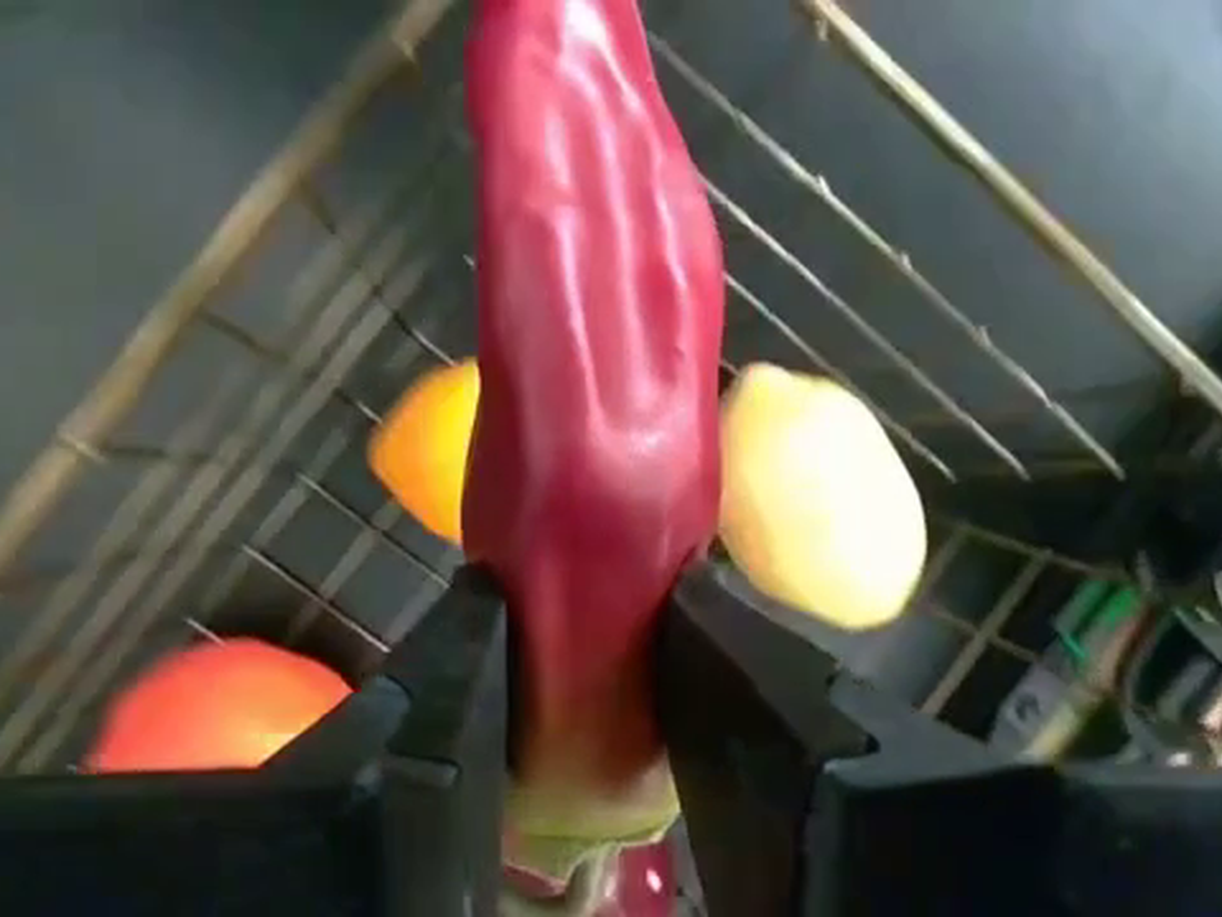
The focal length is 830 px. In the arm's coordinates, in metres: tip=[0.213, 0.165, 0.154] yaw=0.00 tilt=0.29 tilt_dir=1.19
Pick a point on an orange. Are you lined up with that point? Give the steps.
Orange: at (421, 436)
Where the gripper would land: (598, 600)
Error right in the picture ≈ -0.024 m
Error up in the picture ≈ 0.014 m
Picture right, in the arm's axes = (cos(yaw), sin(yaw)) = (cos(0.00), sin(0.00)) = (1.000, 0.000)
Picture up, in the arm's axes = (-sin(yaw), cos(yaw)) = (0.000, 1.000)
Move = error right · picture right + error up · picture up = -0.024 · (1.000, 0.000) + 0.014 · (0.000, 1.000) = (-0.024, 0.014) m
Goal = tip + move = (0.213, 0.165) + (-0.024, 0.014) = (0.189, 0.179) m
Length of the move = √((-0.024)² + 0.014²) = 0.028 m
Lined up (within 0.02 m)? 0.028 ≥ 0.02, so no
